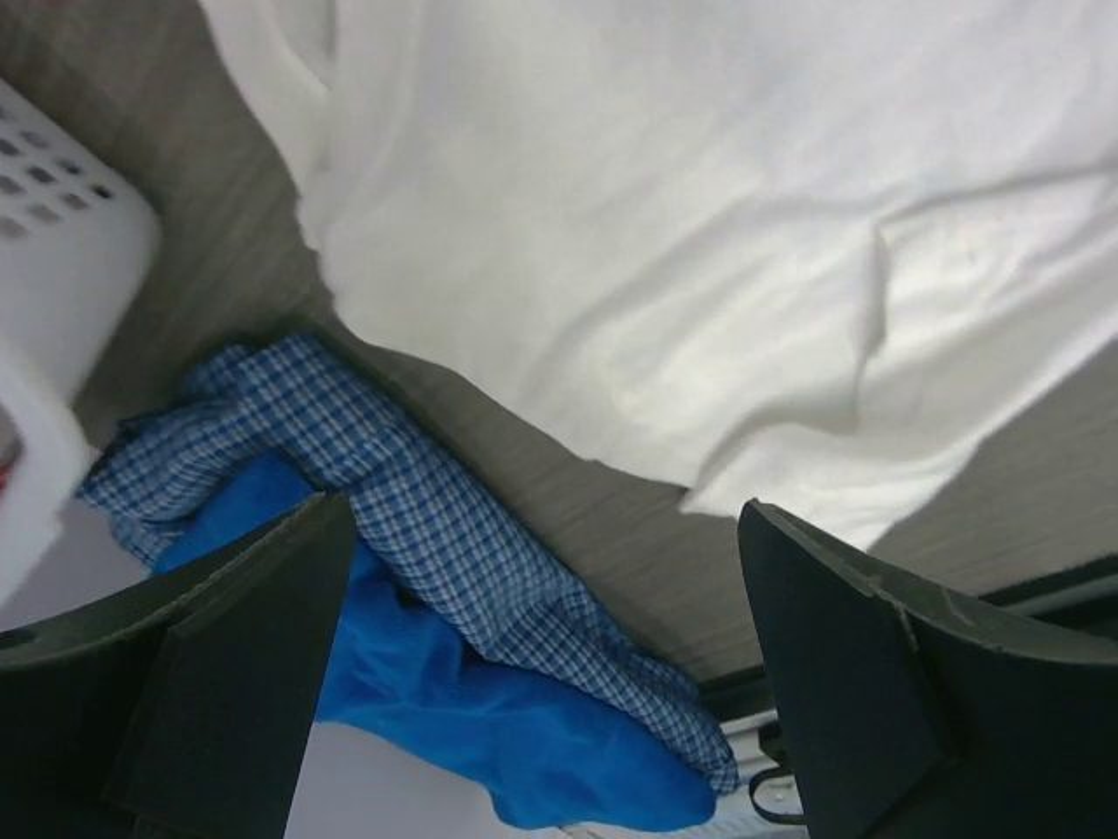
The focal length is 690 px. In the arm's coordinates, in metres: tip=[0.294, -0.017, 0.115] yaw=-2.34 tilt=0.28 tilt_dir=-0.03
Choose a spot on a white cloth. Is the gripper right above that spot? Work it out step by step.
White cloth: at (766, 249)
Going straight down, the gripper lands at: (606, 289)
Gap right in the picture: about 0.048 m
Gap up in the picture: about 0.019 m
Picture right, in the arm's axes = (cos(yaw), sin(yaw)) = (cos(-2.34), sin(-2.34)) = (-0.696, -0.718)
Picture up, in the arm's axes = (-sin(yaw), cos(yaw)) = (0.718, -0.696)
Move = gap right * picture right + gap up * picture up = 0.048 * (-0.696, -0.718) + 0.019 * (0.718, -0.696) = (-0.020, -0.048) m
Goal = tip + move = (0.294, -0.017) + (-0.020, -0.048) = (0.274, -0.065) m
Distance to move = sqrt((-0.020)^2 + (-0.048)^2) = 0.052 m
Lined up (within 0.02 m)? 0.052 >= 0.02, so no
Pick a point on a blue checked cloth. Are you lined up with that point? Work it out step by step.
Blue checked cloth: at (451, 546)
Going straight down, the gripper lands at: (606, 289)
Gap right in the picture: about -0.052 m
Gap up in the picture: about -0.097 m
Picture right, in the arm's axes = (cos(yaw), sin(yaw)) = (cos(-2.34), sin(-2.34)) = (-0.696, -0.718)
Picture up, in the arm's axes = (-sin(yaw), cos(yaw)) = (0.718, -0.696)
Move = gap right * picture right + gap up * picture up = -0.052 * (-0.696, -0.718) + (-0.097) * (0.718, -0.696) = (-0.033, 0.105) m
Goal = tip + move = (0.294, -0.017) + (-0.033, 0.105) = (0.261, 0.088) m
Distance to move = sqrt((-0.033)^2 + 0.105^2) = 0.110 m
Lined up (within 0.02 m)? 0.110 >= 0.02, so no
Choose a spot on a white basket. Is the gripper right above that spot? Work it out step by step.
White basket: at (79, 231)
Going straight down, the gripper lands at: (606, 289)
Gap right in the picture: about -0.147 m
Gap up in the picture: about 0.029 m
Picture right, in the arm's axes = (cos(yaw), sin(yaw)) = (cos(-2.34), sin(-2.34)) = (-0.696, -0.718)
Picture up, in the arm's axes = (-sin(yaw), cos(yaw)) = (0.718, -0.696)
Move = gap right * picture right + gap up * picture up = -0.147 * (-0.696, -0.718) + 0.029 * (0.718, -0.696) = (0.123, 0.085) m
Goal = tip + move = (0.294, -0.017) + (0.123, 0.085) = (0.417, 0.068) m
Distance to move = sqrt(0.123^2 + 0.085^2) = 0.150 m
Lined up (within 0.02 m)? 0.150 >= 0.02, so no
